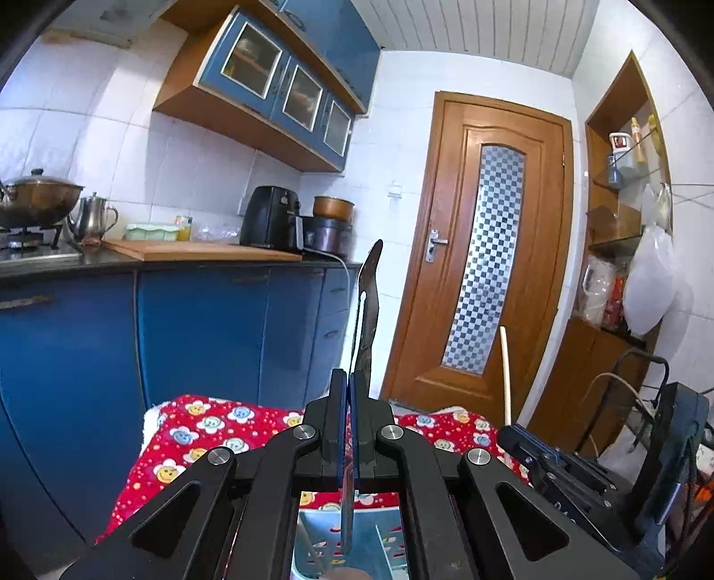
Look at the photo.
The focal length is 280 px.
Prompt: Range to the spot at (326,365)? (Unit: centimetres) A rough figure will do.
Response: 150 centimetres

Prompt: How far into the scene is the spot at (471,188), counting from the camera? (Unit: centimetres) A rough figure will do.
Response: 129 centimetres

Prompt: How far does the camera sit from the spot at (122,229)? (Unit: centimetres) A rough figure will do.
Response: 71 centimetres

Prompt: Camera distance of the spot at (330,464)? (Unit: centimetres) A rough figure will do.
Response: 7 centimetres

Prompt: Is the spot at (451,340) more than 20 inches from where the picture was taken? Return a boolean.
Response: true

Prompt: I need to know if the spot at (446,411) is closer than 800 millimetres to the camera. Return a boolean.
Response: true

